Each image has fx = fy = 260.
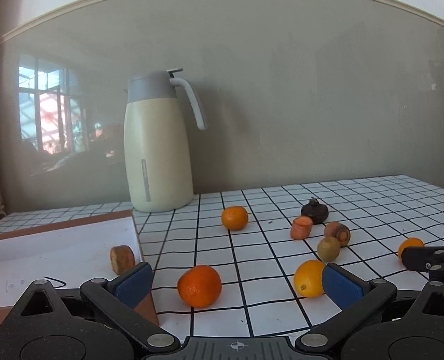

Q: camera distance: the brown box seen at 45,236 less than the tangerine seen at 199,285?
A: No.
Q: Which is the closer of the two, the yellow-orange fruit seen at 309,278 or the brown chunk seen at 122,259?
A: The yellow-orange fruit.
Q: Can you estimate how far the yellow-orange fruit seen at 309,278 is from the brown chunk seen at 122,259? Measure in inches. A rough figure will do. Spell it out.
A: Eight inches.
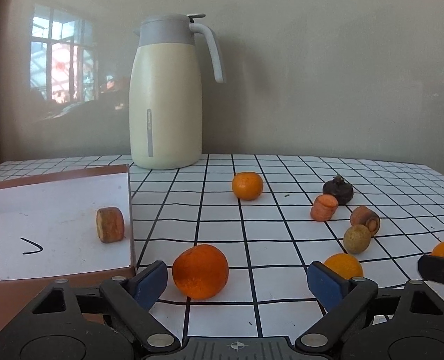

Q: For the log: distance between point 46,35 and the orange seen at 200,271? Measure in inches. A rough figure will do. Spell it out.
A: Twenty-seven inches.
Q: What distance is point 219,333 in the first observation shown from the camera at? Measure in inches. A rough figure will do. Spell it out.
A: Seven inches.
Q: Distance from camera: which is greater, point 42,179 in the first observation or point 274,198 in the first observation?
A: Point 42,179 in the first observation.
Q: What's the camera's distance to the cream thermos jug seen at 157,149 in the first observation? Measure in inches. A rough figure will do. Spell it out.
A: Nineteen inches.
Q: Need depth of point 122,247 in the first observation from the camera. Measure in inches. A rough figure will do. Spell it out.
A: Eleven inches.
